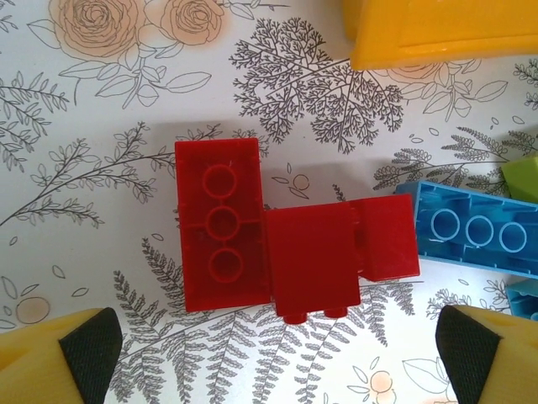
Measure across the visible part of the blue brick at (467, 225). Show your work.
Physical size ~ 3.0 cm
Endpoints: (461, 262), (474, 192)
Size in pixels = sqrt((474 - 461)**2 + (262 - 192)**2) = 71 px
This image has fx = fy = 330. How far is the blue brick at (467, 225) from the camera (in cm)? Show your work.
Distance = focal length * physical size / size in pixels = 330 * 3.0 / 71 = 13.9 cm
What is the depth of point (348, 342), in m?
0.150
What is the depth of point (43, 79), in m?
0.140
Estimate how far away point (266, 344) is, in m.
0.146
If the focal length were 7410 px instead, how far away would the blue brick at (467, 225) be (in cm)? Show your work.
Distance = focal length * physical size / size in pixels = 7410 * 3.0 / 71 = 313.1 cm
